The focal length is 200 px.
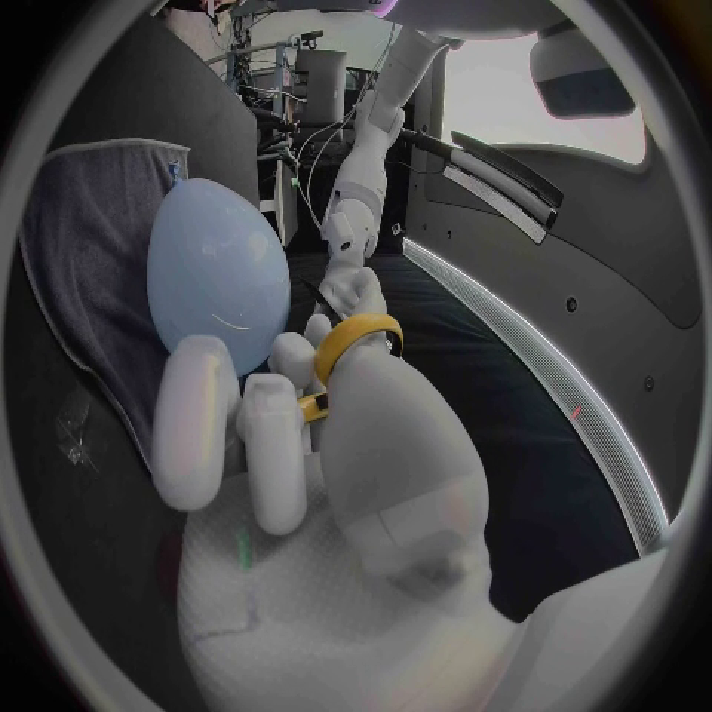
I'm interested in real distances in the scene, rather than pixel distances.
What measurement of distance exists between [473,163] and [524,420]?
1.076 m

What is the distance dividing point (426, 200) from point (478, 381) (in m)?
1.941

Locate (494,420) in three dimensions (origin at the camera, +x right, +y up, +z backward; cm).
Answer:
(76.5, -27.8, -87.3)

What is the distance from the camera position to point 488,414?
898mm

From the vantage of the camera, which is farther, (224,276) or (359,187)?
(359,187)

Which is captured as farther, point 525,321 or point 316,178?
point 316,178

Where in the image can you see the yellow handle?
[353,335]

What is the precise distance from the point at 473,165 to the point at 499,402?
38.92 inches

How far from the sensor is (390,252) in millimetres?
2752

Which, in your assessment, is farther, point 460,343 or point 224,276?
point 460,343

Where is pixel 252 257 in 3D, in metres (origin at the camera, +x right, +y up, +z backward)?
(-0.093, 0.075, -0.168)

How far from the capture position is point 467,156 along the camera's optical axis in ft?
1.423

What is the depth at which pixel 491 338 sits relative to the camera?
4.578 ft

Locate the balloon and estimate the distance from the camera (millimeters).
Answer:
(220,273), 148 millimeters

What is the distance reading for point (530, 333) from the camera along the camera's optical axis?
1.094m

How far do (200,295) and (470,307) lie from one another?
2022mm

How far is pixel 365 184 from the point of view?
0.313 metres

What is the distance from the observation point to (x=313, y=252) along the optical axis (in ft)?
8.327

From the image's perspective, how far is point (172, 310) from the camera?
0.440 feet
